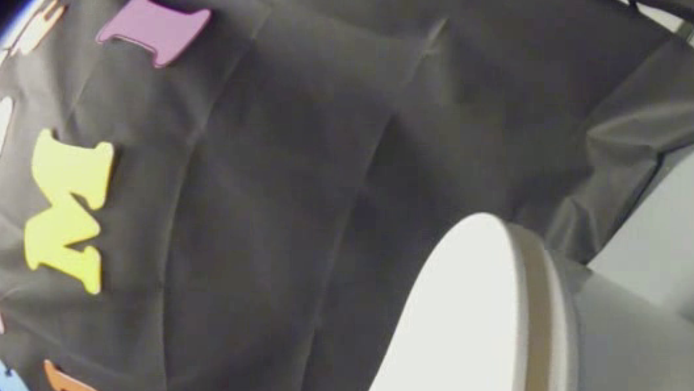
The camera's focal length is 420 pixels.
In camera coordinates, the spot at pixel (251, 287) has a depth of 101 centimetres.
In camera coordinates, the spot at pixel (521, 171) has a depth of 92 centimetres.
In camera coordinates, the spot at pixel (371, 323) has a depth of 105 centimetres.
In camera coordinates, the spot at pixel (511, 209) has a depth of 96 centimetres.
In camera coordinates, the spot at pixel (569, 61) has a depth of 76 centimetres.
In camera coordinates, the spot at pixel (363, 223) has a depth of 100 centimetres.
